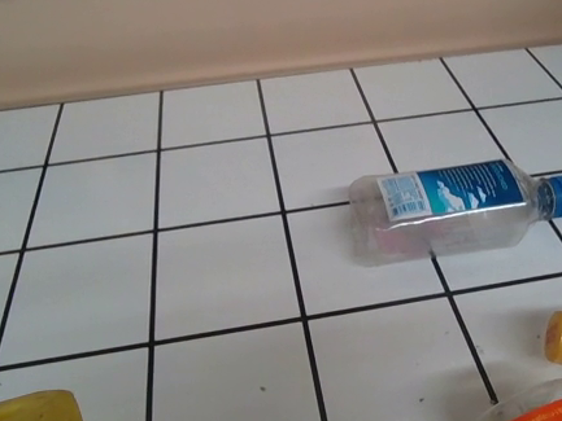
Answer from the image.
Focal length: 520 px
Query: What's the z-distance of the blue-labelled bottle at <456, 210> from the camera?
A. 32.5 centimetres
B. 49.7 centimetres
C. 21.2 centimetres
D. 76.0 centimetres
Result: A
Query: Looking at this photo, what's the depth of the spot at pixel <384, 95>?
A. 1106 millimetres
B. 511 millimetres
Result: B
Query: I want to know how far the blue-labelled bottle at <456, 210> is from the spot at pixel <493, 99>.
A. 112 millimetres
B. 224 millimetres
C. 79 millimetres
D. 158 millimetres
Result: B
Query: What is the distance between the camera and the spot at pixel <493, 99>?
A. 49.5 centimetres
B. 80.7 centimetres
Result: A
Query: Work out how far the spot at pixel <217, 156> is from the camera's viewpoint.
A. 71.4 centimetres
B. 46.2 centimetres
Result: B
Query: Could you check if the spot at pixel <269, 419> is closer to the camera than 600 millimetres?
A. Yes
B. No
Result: A
